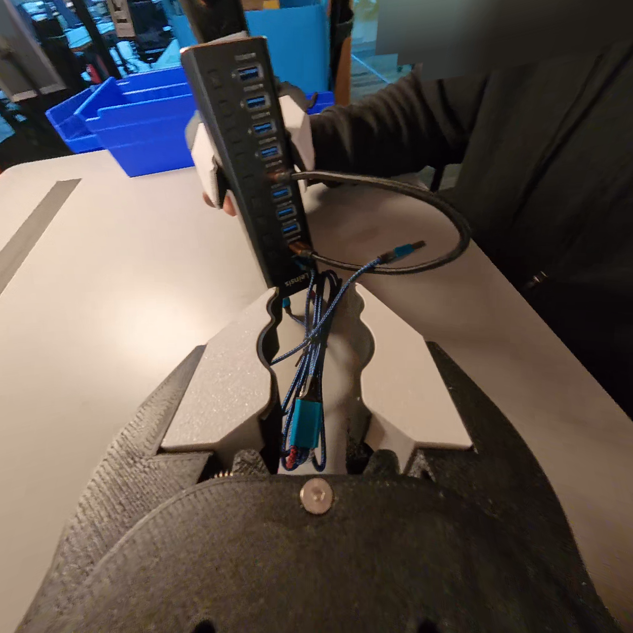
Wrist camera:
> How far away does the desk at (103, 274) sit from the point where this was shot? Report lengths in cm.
approximately 33.1 cm
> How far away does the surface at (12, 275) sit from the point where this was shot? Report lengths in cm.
approximately 34.5 cm
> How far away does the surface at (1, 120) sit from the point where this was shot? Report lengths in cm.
approximately 351.1 cm
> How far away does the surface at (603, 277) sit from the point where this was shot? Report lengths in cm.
approximately 21.0 cm
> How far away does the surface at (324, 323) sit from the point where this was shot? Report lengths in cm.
approximately 17.8 cm
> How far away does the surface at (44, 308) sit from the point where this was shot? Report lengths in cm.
approximately 30.4 cm
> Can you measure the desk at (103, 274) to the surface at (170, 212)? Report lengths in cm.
approximately 13.4 cm
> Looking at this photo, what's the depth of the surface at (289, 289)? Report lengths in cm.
approximately 23.5 cm
